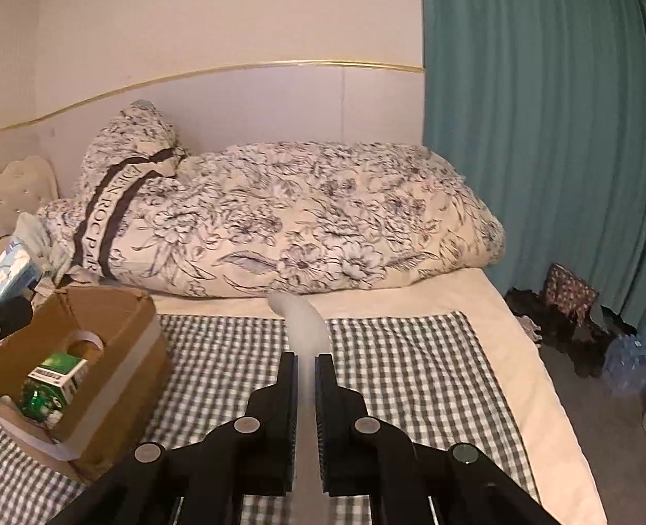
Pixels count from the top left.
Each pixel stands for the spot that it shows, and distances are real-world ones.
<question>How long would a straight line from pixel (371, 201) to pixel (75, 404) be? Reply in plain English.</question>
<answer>The distance is about 0.705 metres.</answer>
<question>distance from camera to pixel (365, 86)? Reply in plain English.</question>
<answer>1.149 metres, roughly.</answer>
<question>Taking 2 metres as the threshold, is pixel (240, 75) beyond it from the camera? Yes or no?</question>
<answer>No</answer>
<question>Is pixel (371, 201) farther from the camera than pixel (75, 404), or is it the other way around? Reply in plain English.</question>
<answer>Pixel (371, 201) is further.</answer>
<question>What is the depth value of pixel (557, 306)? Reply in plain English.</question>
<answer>Pixel (557, 306) sits about 1.464 metres away.</answer>
